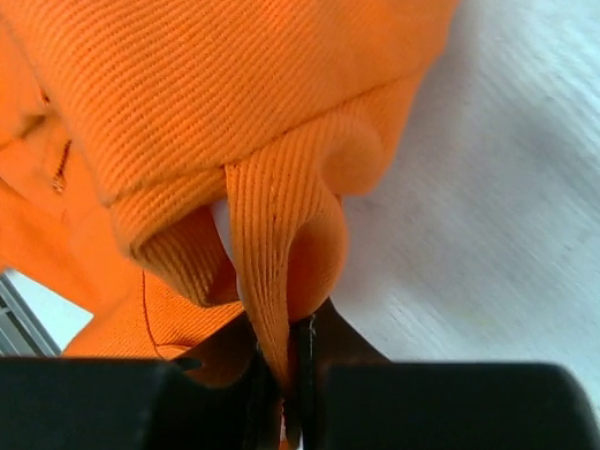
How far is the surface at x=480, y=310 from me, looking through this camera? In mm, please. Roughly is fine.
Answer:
From where the picture was taken, the surface at x=480, y=310 is about 177 millimeters away.
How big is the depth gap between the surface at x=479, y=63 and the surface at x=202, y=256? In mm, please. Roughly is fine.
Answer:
The camera's distance to the surface at x=479, y=63 is greater than its distance to the surface at x=202, y=256 by 68 millimeters.
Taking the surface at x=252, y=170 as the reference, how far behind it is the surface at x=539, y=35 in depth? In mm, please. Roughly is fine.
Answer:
The range offset of the surface at x=539, y=35 beyond the surface at x=252, y=170 is 71 millimeters.
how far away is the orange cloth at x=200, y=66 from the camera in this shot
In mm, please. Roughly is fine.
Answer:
Measured from the camera, the orange cloth at x=200, y=66 is 80 millimeters away.
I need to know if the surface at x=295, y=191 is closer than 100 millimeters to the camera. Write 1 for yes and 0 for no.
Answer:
1
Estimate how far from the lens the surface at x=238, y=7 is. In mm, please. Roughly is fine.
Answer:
From the lens, the surface at x=238, y=7 is about 83 millimeters away.
